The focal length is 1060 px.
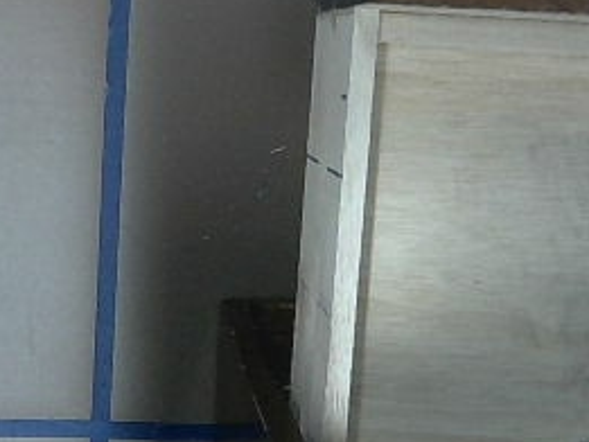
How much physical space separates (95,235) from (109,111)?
0.062 m

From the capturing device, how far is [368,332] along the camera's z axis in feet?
1.374

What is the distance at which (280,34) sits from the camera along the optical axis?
20.03 inches

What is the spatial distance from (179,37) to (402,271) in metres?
0.167

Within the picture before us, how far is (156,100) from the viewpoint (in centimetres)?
50.6

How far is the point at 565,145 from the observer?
0.418 m

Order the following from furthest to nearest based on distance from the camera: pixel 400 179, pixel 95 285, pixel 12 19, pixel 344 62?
1. pixel 95 285
2. pixel 12 19
3. pixel 400 179
4. pixel 344 62

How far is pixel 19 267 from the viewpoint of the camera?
20.21 inches

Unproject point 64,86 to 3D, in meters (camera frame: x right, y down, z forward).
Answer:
(-0.110, -0.064, 0.497)

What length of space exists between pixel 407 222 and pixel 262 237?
13.2 cm

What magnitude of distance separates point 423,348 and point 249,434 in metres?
0.083

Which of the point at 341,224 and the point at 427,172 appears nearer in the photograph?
the point at 341,224

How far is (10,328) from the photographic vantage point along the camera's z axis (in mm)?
520

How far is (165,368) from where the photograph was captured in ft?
1.767

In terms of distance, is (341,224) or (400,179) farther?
(400,179)

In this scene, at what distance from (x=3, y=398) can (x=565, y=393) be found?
0.272m

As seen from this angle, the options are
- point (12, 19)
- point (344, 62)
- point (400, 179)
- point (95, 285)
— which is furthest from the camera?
point (95, 285)

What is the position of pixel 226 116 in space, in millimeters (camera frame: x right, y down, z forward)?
(-33, -51, 514)

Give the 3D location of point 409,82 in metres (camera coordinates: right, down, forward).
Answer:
(0.043, -0.053, 0.405)

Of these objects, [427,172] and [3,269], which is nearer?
[427,172]

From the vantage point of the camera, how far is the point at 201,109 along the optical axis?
0.510m

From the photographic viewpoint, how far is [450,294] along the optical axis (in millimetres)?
420

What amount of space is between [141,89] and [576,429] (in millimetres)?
246
